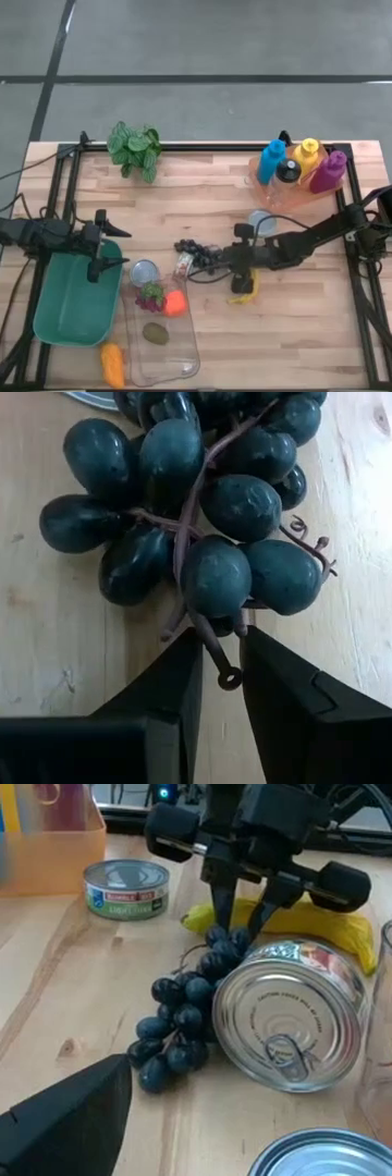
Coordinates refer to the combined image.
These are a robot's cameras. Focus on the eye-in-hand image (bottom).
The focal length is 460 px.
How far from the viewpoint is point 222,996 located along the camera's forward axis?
0.256 m

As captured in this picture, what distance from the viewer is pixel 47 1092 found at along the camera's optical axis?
84mm

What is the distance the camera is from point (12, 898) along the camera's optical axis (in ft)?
1.614

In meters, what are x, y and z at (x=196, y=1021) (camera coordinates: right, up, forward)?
(0.001, -0.025, 0.275)

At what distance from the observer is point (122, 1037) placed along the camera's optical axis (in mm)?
310

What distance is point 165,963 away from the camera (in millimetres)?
393

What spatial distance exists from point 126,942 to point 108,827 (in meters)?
0.351

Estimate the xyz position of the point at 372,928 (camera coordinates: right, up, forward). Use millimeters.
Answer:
(191, 56, 485)

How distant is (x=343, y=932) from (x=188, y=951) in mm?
147

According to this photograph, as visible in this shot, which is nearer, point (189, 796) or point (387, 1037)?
point (387, 1037)

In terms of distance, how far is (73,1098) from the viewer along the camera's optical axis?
8.1 cm

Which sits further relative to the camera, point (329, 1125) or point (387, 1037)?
point (387, 1037)

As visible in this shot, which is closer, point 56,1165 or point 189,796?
point 56,1165

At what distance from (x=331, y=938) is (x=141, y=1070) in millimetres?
247

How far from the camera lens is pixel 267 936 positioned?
0.440m

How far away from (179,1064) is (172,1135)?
0.041m

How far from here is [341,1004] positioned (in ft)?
0.760

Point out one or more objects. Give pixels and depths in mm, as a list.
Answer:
- flat tin [126, 888]: 451 mm
